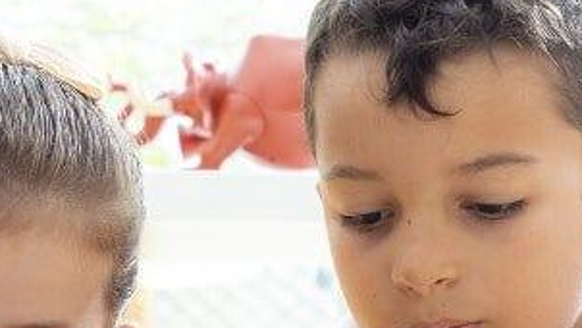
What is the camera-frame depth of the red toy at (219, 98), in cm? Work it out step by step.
Edges: (107, 89), (303, 89)
Actual span across the line of sight ≈ 14.4 cm
Apparent span = 303 - 107 = 196 px
Focal length ≈ 2750 px
Depth = focal length * actual span / apparent span = 2750 * 14.4 / 196 = 202.0 cm
